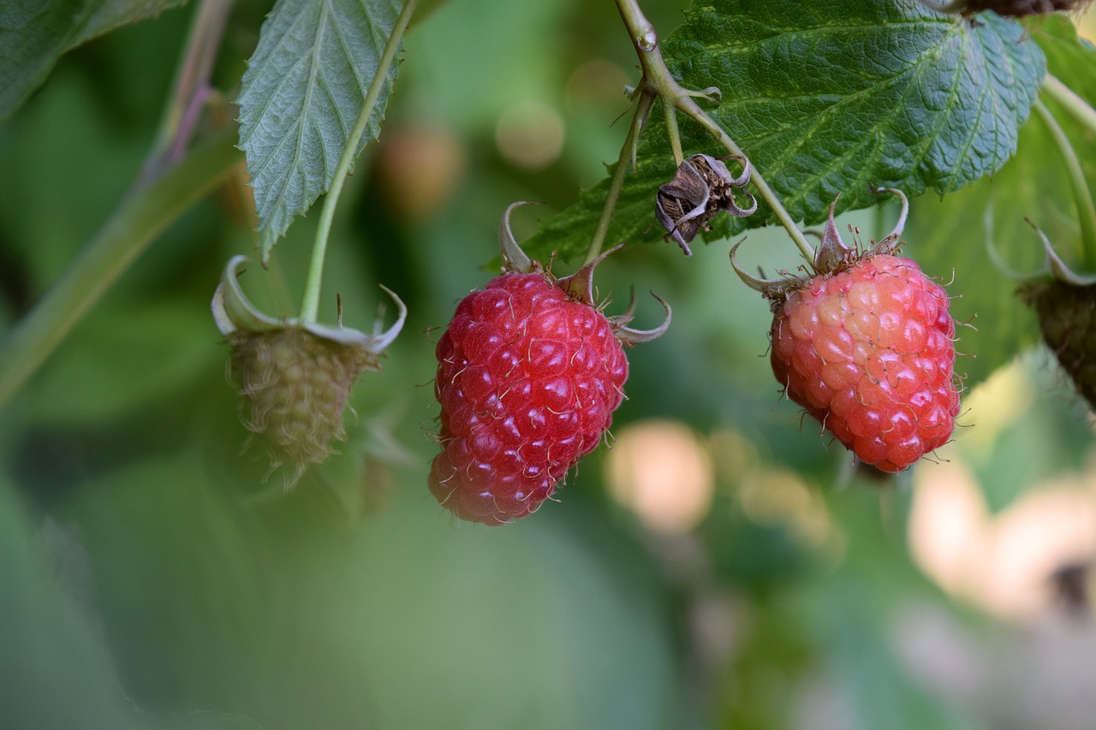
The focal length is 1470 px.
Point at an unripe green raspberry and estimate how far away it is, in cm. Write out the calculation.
Position in the image: (294, 373)
Opposite edges: (228, 264), (333, 449)
Apparent span = sqrt((333 - 228)^2 + (449 - 264)^2) = 213 px
True span ≈ 1.9 cm
Depth = focal length * true span / apparent span = 1470 * 1.9 / 213 = 13.1 cm
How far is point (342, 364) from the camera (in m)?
0.13
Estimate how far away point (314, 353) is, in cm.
13.3
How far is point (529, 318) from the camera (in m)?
0.13
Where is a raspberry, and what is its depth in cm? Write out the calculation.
Position in the image: (867, 347)
Opposite edges: (830, 205), (915, 459)
Apparent span = sqrt((915 - 830)^2 + (459 - 205)^2) = 268 px
True span ≈ 2.4 cm
Depth = focal length * true span / apparent span = 1470 * 2.4 / 268 = 13.2 cm
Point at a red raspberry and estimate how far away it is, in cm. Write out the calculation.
Position in the image: (520, 396)
Opposite edges: (476, 521), (559, 286)
Apparent span = sqrt((559 - 476)^2 + (521 - 286)^2) = 249 px
True span ≈ 2.2 cm
Depth = focal length * true span / apparent span = 1470 * 2.2 / 249 = 13.0 cm
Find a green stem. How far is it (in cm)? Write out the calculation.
Position in the image: (621, 175)
Opposite edges: (583, 264), (646, 93)
Apparent span = sqrt((646 - 583)^2 + (264 - 93)^2) = 182 px
True span ≈ 1.6 cm
Depth = focal length * true span / apparent span = 1470 * 1.6 / 182 = 12.9 cm
